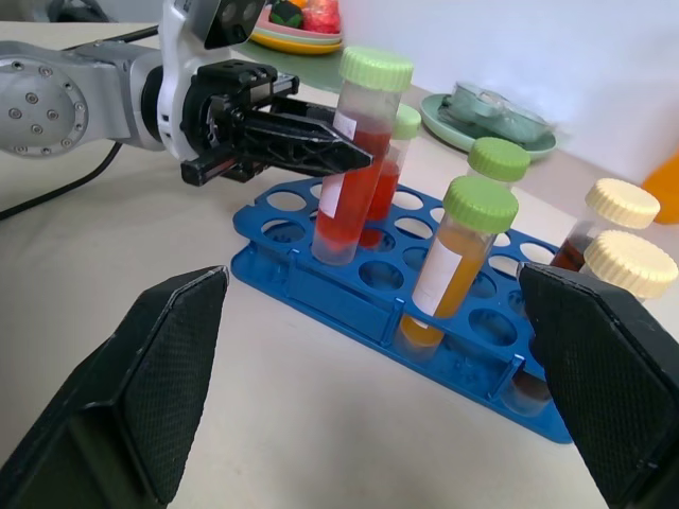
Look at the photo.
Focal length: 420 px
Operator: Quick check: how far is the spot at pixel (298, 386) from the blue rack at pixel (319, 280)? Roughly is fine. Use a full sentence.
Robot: The spot at pixel (298, 386) and the blue rack at pixel (319, 280) sit about 6 centimeters from each other.
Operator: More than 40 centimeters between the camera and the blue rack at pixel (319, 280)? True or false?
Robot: False
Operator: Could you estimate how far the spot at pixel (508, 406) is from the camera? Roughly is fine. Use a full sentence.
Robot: The camera is separated from the spot at pixel (508, 406) by 24 centimeters.
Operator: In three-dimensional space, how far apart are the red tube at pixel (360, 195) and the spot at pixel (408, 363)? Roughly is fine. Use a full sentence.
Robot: The distance of the red tube at pixel (360, 195) from the spot at pixel (408, 363) is about 11 centimeters.
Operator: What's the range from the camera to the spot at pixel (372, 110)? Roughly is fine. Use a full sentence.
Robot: The distance between the lens and the spot at pixel (372, 110) is 20 centimeters.
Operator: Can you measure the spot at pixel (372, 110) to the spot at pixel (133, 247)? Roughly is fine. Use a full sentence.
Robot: The direct distance between the spot at pixel (372, 110) and the spot at pixel (133, 247) works out to 20 centimeters.
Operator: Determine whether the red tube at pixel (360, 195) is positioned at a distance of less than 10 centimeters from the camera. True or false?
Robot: False
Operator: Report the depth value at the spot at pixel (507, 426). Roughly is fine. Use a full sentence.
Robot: From the lens, the spot at pixel (507, 426) is about 24 centimeters away.
